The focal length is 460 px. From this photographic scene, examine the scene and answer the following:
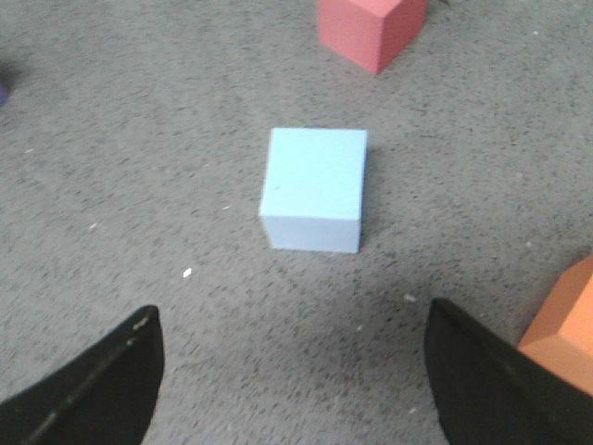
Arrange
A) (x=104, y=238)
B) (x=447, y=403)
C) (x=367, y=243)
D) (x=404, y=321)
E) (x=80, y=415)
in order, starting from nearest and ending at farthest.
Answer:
(x=80, y=415) < (x=447, y=403) < (x=404, y=321) < (x=367, y=243) < (x=104, y=238)

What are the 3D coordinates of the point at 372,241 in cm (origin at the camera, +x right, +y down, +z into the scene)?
(5.5, 2.1, 31.6)

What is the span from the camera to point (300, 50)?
1.279ft

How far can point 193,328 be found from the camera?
0.998 ft

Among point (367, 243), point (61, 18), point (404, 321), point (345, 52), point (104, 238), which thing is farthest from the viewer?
point (61, 18)

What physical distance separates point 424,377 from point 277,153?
0.536 feet

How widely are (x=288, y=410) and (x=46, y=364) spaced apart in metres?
0.163

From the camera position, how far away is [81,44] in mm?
419

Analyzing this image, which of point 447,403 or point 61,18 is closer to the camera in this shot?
point 447,403

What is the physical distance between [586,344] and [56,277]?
12.91 inches

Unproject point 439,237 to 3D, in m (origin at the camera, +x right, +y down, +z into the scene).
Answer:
(0.100, 0.018, 0.312)

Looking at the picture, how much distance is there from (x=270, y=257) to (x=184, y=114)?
0.474ft

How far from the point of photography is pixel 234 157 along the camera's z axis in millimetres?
354

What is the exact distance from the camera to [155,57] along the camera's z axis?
1.325ft

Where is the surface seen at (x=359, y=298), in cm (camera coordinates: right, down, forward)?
(4.3, 5.8, 30.1)

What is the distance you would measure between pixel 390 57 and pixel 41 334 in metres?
0.330

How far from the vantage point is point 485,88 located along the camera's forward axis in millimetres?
356

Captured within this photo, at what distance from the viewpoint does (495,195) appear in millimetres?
320

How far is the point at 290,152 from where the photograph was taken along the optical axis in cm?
28.2

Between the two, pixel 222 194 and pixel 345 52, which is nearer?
pixel 222 194

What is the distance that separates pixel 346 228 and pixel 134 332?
0.631 ft

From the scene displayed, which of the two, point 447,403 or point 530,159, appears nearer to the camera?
point 447,403

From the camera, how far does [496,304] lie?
0.955ft
